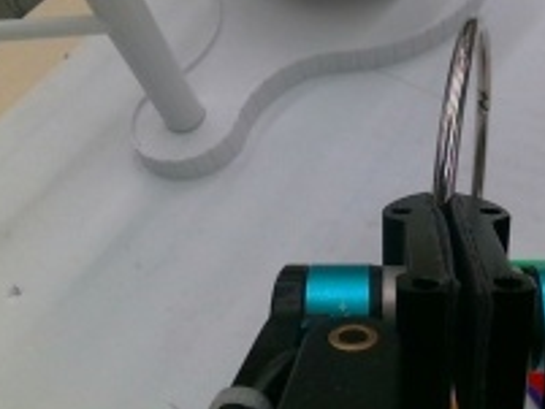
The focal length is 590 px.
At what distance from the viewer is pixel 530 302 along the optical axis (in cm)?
7.6

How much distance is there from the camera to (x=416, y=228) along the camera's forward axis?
0.10 metres

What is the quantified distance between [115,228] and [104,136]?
6.0 centimetres

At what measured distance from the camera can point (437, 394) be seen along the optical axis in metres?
0.08

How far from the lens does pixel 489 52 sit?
299 mm

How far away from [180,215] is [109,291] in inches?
1.85

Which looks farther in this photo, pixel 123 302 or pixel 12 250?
pixel 12 250

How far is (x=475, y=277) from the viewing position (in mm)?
82

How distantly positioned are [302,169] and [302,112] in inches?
1.42

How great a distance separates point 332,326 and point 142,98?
26.9 cm

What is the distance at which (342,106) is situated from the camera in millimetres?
310

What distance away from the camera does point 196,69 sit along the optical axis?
330mm

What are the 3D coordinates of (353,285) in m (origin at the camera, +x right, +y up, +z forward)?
(0.012, -0.012, 0.087)

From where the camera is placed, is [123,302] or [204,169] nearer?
[123,302]

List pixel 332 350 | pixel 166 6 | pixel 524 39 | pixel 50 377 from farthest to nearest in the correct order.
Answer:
pixel 166 6 > pixel 524 39 > pixel 50 377 > pixel 332 350

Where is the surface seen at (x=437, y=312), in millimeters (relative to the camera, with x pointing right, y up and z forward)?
(23, -15, 79)

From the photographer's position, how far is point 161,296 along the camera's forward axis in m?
0.28

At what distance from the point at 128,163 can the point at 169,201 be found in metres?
0.04

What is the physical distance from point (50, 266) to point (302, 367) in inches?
10.12

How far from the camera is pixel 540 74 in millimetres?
291

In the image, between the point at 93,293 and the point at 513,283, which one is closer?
the point at 513,283

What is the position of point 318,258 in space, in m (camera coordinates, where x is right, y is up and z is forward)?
(0.022, -0.025, 0.268)

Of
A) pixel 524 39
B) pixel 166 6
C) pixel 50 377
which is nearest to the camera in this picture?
pixel 50 377
